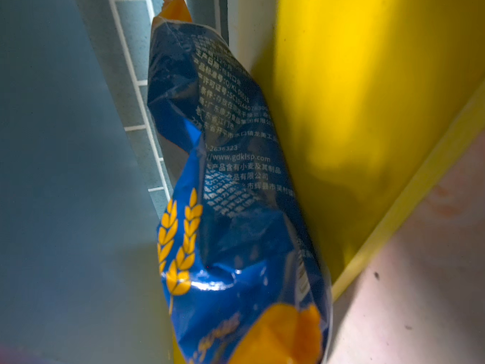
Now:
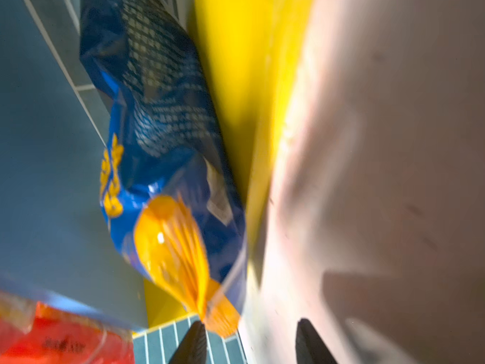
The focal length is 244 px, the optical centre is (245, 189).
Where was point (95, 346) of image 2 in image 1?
out of view
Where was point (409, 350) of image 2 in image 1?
out of view
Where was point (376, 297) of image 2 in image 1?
out of view
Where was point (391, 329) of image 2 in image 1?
out of view
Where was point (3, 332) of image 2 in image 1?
out of view
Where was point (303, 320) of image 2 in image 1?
moved
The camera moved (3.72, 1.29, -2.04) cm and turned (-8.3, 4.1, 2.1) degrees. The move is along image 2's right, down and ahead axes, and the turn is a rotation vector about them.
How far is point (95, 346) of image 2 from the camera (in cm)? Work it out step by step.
In image 1: out of view, so can't triangulate
Depth ≈ 20.8 cm
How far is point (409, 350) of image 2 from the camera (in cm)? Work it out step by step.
In image 1: out of view, so can't triangulate
Depth ≈ 6.0 cm
